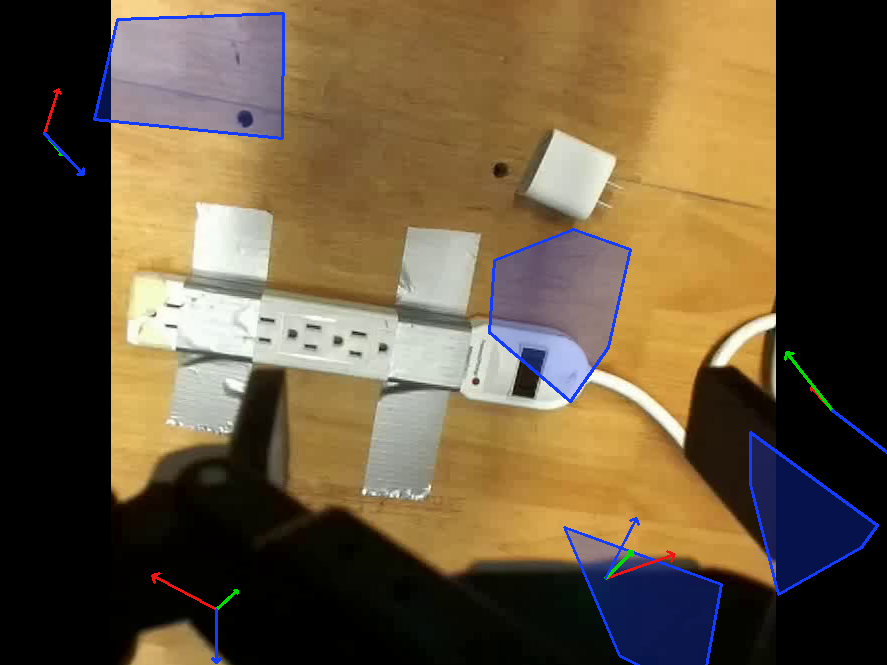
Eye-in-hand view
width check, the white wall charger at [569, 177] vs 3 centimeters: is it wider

yes

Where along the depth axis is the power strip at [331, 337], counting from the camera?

45.3 centimeters

